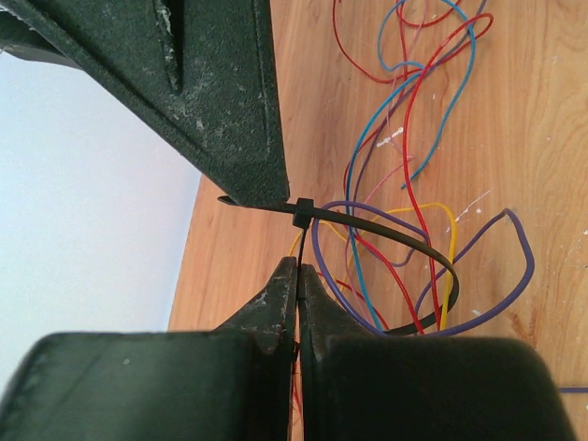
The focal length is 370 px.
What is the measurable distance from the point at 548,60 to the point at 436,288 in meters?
0.134

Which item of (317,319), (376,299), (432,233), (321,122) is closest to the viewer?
(317,319)

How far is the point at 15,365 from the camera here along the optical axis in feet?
1.523

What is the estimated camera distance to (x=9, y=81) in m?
0.505

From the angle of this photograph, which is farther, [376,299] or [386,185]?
[386,185]

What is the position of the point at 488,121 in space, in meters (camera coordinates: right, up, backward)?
(0.111, 0.056, -0.206)

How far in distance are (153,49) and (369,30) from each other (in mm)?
298

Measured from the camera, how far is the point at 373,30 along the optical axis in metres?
0.325

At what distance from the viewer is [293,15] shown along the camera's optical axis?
482mm

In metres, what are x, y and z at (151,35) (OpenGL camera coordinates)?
(-0.032, 0.041, -0.081)

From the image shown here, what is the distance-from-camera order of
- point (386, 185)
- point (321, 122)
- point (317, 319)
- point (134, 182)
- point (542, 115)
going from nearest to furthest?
point (317, 319) → point (542, 115) → point (386, 185) → point (321, 122) → point (134, 182)

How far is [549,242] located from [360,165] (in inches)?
5.90

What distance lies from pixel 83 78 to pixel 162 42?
0.586 metres

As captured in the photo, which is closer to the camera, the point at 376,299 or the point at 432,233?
the point at 432,233

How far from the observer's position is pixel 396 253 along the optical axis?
0.235 metres

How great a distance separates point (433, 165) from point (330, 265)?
10.7 cm

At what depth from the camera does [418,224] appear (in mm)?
228

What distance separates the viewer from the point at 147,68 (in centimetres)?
8.3

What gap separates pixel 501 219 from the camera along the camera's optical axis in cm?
18.6

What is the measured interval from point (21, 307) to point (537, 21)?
1.994 ft

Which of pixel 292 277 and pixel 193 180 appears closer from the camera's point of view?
pixel 292 277

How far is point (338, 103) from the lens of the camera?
33.8 centimetres

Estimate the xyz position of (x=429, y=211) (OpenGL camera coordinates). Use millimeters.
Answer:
(83, 5, -223)
